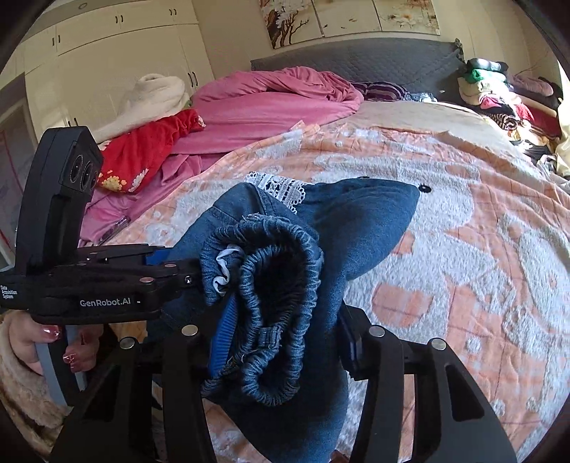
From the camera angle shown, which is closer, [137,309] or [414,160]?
[137,309]

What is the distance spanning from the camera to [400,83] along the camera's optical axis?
133.9 centimetres

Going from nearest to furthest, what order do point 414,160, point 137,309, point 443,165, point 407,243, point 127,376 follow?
point 127,376, point 137,309, point 407,243, point 443,165, point 414,160

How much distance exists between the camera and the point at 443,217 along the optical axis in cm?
24.6

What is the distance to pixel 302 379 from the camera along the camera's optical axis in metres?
0.081

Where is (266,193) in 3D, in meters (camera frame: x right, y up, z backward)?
(-0.014, 0.034, -0.182)

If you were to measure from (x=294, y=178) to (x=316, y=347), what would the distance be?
37.9 cm

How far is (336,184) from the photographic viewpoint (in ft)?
0.599

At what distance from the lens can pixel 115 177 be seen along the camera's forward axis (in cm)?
48.3

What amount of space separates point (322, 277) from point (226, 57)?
310.2 cm

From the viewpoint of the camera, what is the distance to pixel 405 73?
4.150 ft

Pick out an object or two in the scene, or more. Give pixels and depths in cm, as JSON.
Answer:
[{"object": "red cloth", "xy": [150, 150], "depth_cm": 53.2}, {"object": "pink cover", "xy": [271, 103], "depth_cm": 70.5}, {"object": "pants", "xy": [356, 221], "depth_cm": 13.0}]

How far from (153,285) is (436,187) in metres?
0.401

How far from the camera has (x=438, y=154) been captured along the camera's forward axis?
0.407 m

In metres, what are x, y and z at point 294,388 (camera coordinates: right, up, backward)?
(0.005, -0.065, -0.076)

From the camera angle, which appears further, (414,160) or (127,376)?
(414,160)

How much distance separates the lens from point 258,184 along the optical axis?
212 millimetres

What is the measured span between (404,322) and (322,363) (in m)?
0.118
